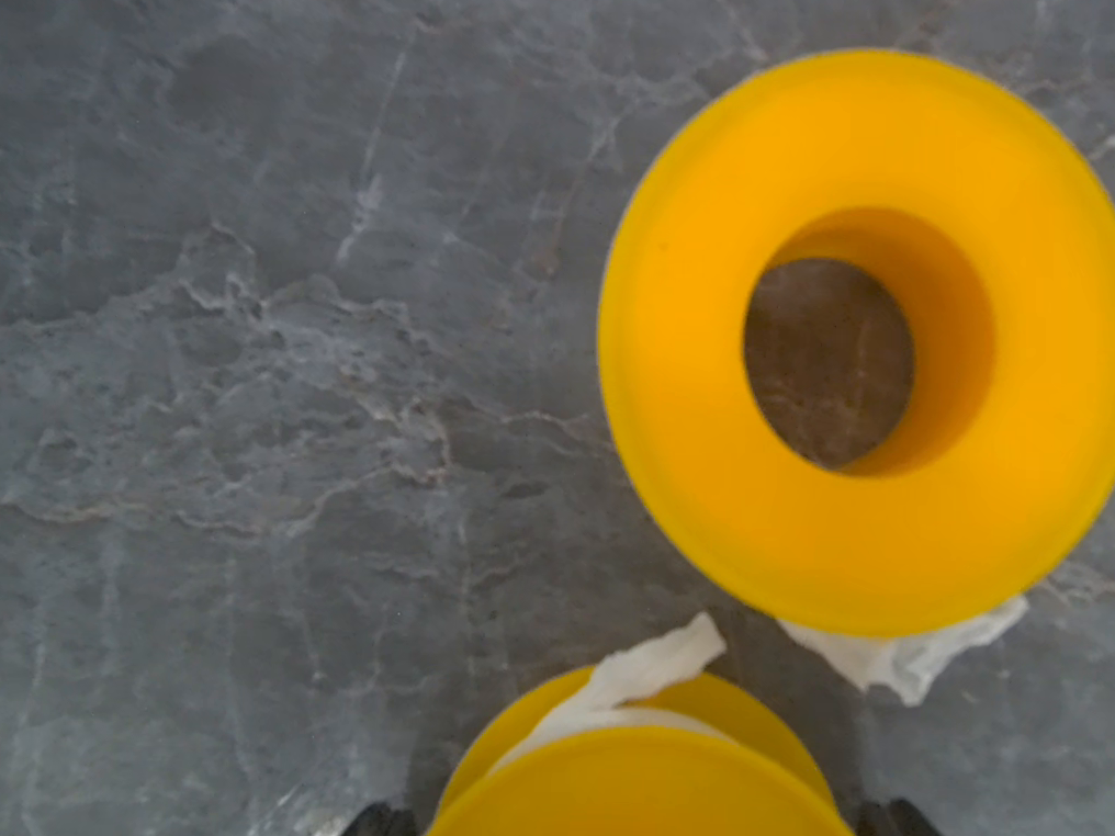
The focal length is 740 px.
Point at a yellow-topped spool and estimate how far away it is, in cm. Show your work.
Position in the image: (877, 159)
Edge pixels: (810, 625), (935, 61)
Span in pixels = √((935 - 810)² + (625 - 61)²) = 578 px
Actual span ≈ 5.8 cm
Distance from the camera = focal length × actual span / span in pixels = 740 × 5.8 / 578 = 7.4 cm
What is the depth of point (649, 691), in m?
0.096
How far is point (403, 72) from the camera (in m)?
0.103
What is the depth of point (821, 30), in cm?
10.3
